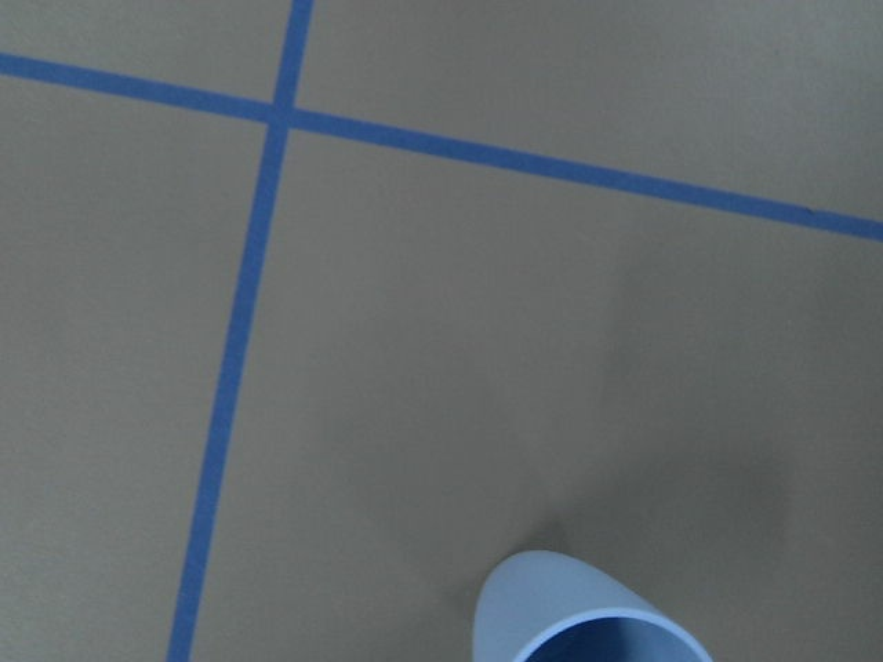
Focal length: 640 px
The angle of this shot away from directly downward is 5°.
